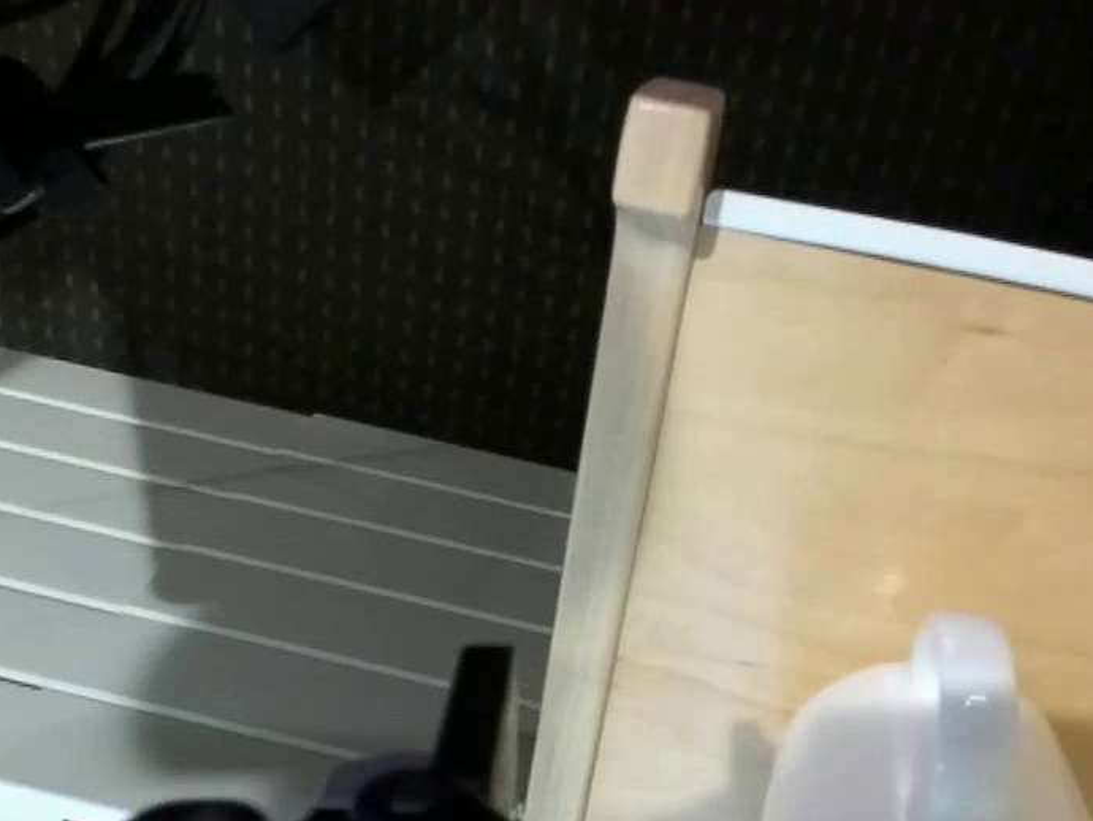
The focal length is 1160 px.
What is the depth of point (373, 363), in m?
1.150
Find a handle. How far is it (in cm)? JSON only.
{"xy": [965, 671], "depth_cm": 26.7}
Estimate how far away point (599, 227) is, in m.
1.033
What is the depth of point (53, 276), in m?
1.161
